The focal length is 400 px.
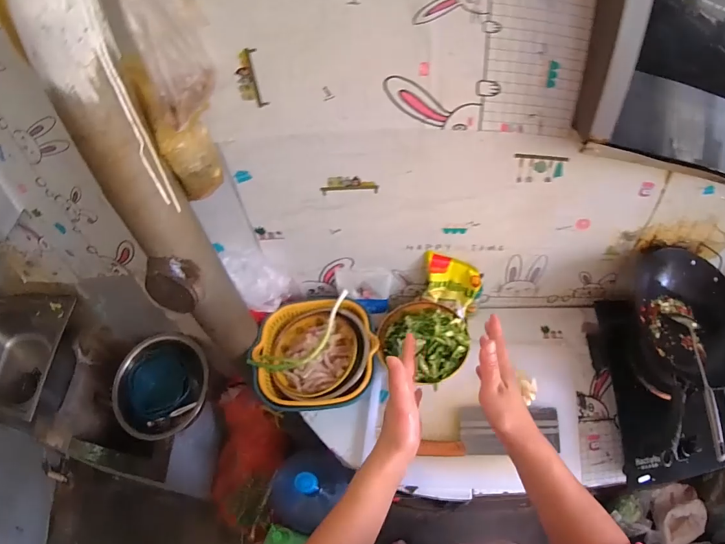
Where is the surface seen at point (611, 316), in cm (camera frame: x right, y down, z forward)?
(54.3, 8.6, 74.5)

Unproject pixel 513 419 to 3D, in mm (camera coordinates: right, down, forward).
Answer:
(152, 145, 361)

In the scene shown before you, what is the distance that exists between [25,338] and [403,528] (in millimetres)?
1482

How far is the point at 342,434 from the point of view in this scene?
74.7 centimetres

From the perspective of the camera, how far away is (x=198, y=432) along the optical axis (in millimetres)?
1130

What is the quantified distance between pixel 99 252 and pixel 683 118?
7.523 feet

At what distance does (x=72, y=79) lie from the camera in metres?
0.310

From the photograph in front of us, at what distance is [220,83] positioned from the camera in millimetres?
509

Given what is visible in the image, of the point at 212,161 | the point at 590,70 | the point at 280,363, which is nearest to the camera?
the point at 590,70

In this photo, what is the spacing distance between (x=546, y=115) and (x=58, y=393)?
1.430 meters

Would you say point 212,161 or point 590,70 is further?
point 212,161

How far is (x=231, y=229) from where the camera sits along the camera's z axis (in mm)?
764

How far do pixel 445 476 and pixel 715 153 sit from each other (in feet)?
6.126

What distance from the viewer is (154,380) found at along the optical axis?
1110mm

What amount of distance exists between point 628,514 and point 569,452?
2.461ft

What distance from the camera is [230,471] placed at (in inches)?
43.72

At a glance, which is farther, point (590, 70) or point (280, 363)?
point (280, 363)

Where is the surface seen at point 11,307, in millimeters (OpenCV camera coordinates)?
(-1297, 97, 1045)

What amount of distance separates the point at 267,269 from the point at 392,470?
555mm

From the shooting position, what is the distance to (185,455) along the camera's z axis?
1061 mm

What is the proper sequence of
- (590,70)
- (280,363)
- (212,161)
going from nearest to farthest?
(590,70) → (212,161) → (280,363)

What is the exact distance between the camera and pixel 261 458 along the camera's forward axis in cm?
116.8
